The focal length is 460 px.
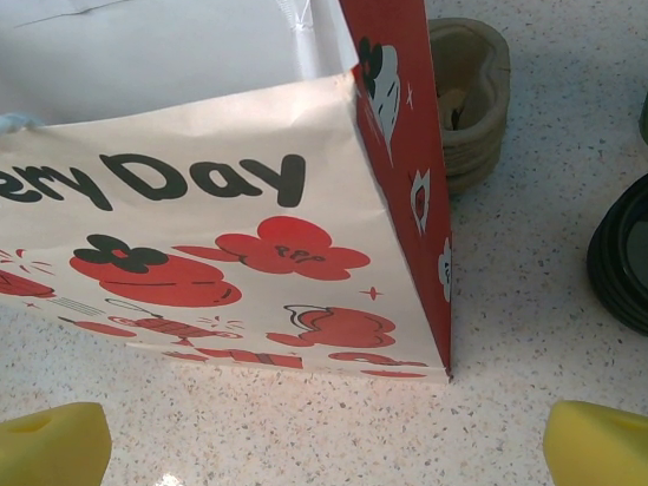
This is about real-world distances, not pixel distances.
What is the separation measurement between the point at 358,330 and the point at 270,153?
0.119 m

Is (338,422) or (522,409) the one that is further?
(338,422)

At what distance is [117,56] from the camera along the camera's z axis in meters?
0.216

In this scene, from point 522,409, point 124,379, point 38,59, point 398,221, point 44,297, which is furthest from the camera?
point 124,379

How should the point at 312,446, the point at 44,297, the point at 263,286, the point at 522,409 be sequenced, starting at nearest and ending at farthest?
the point at 263,286 → the point at 44,297 → the point at 522,409 → the point at 312,446

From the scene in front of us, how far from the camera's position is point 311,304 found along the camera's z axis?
16.2cm

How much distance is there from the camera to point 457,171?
27.8cm

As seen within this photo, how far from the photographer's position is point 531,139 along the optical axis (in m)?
0.350

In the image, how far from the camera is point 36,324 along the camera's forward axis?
40.6 centimetres

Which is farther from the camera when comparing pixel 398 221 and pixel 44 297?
pixel 44 297

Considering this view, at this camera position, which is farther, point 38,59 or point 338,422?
point 338,422

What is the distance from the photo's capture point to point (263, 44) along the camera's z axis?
198 millimetres

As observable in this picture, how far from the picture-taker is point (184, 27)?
0.645ft

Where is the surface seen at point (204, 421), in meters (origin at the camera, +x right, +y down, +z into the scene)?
(-0.085, 0.127, 0.323)

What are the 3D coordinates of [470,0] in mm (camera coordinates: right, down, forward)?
(135, -224, 430)

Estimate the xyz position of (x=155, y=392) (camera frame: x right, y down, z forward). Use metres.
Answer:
(-0.128, 0.113, 0.344)

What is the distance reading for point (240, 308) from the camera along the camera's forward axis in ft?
0.572

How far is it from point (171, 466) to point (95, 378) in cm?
10.4

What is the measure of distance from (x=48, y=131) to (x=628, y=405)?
305 mm

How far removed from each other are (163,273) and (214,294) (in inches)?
0.82

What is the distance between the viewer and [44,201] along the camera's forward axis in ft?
0.374

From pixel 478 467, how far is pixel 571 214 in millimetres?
178

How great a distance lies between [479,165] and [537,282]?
8.8 centimetres
